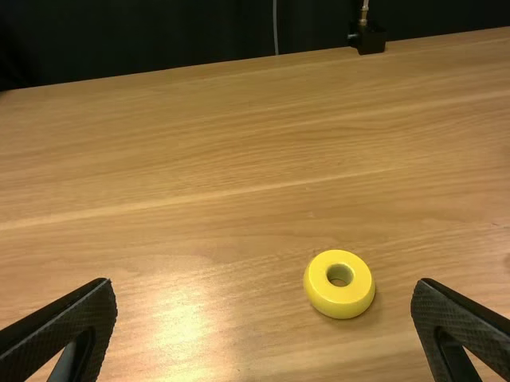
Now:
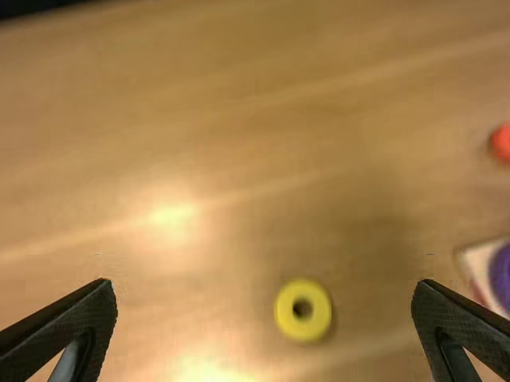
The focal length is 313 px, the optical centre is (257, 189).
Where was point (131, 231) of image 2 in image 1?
[156, 209]
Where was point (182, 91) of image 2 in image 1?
[225, 117]
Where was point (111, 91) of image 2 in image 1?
[163, 116]
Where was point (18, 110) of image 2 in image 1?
[81, 126]
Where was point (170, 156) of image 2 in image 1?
[207, 156]
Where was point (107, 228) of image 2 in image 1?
[132, 206]
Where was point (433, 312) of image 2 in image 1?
on the gripper
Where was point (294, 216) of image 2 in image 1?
[328, 203]
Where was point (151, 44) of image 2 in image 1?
[203, 92]
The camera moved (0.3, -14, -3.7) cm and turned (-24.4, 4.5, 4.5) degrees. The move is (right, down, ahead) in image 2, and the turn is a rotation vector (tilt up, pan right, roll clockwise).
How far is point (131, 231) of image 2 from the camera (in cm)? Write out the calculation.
In image 1: (156, 209)
Lens distortion: small
With the camera's turn undone = (156, 209) rotated by (24.4, -4.5, -4.5) degrees = (117, 79)
Disparity in y = 79 - 231 = -152 px
Pixels from centre = 79 - 189 = -110 px
Depth = (focal length * move down - pixels from centre * move ahead) / disparity = (313 * (-14) - (-110) * (-3.7)) / (-152) = (-4382 - 407) / (-152) = -4789 / (-152) = 31.5 cm
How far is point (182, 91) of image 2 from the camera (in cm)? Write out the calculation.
In image 1: (225, 117)
Lens distortion: small
With the camera's turn undone = (225, 117) rotated by (24.4, -4.5, -4.5) degrees = (176, -47)
Disparity in y = -47 - 91 = -138 px
Pixels from centre = -47 - 189 = -236 px
Depth = (focal length * move down - pixels from centre * move ahead) / disparity = (313 * (-14) - (-236) * (-3.7)) / (-138) = (-4382 - 873.2) / (-138) = -5255.2 / (-138) = 38.1 cm
